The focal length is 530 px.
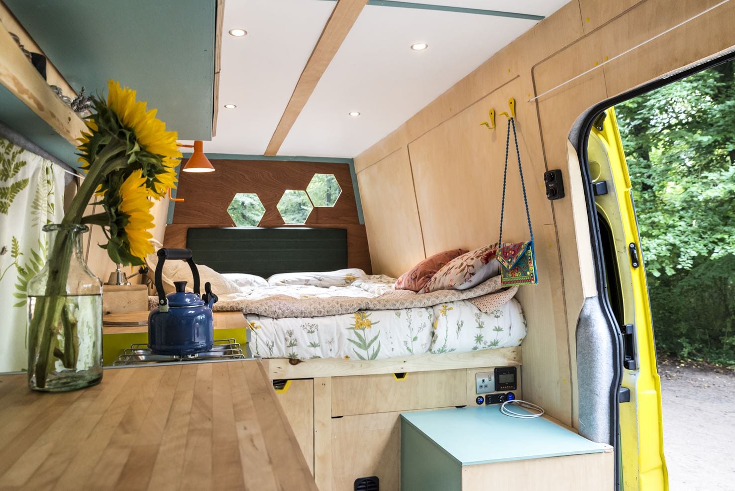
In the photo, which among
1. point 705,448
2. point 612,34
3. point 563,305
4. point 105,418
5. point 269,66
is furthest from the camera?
point 705,448

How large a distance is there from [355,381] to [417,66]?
5.71ft

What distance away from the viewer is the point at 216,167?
546 cm

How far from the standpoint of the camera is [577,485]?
7.14 ft

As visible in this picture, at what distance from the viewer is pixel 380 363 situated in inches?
104

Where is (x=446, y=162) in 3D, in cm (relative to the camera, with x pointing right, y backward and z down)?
(52, -356, -55)

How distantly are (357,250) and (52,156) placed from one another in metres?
4.60

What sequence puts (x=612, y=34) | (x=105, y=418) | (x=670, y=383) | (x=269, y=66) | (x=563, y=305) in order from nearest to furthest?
(x=105, y=418)
(x=612, y=34)
(x=563, y=305)
(x=269, y=66)
(x=670, y=383)

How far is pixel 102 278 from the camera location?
9.71ft

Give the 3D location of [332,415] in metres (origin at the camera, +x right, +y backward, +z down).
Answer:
(-0.17, -2.61, 0.83)

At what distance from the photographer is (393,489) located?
106 inches

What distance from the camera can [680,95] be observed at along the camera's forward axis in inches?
218

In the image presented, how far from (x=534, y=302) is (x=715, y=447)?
2.25m

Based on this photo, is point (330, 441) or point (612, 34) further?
point (330, 441)

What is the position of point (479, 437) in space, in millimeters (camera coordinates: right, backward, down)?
(487, -2311, 833)

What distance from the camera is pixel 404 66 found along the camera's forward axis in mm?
2982

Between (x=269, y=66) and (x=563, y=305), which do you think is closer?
(x=563, y=305)

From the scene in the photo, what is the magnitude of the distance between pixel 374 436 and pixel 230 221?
3.43 meters

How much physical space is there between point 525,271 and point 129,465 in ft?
7.02

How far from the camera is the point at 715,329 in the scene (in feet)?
18.0

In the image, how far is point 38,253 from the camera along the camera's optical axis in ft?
3.92

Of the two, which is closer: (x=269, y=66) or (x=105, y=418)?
(x=105, y=418)

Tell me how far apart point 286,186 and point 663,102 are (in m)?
4.10
